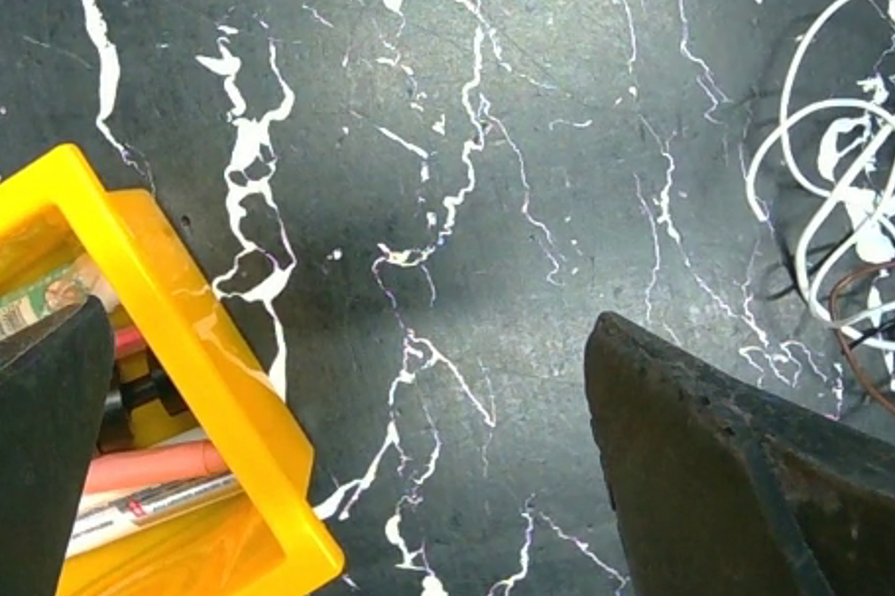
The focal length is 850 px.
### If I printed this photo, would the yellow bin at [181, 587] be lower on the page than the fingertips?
Yes.

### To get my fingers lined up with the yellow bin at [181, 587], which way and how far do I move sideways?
My estimate is 42 mm left.

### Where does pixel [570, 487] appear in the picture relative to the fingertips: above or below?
In the picture, pixel [570, 487] is below the fingertips.

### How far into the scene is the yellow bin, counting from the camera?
That's 219 mm.

